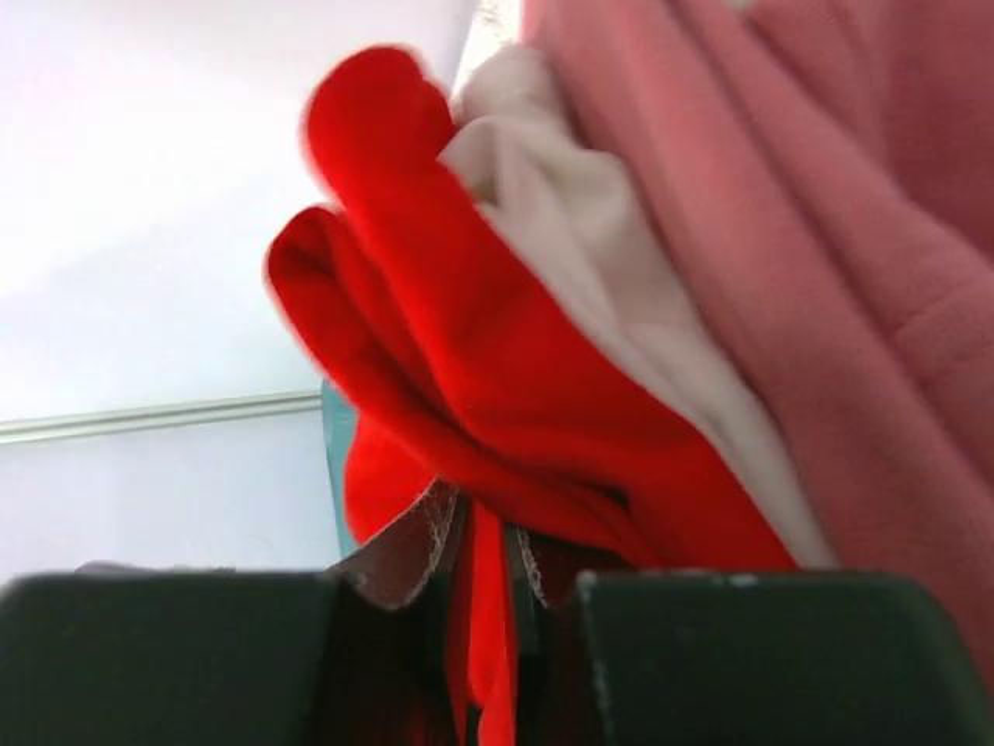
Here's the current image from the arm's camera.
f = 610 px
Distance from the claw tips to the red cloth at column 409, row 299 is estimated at 57 mm.
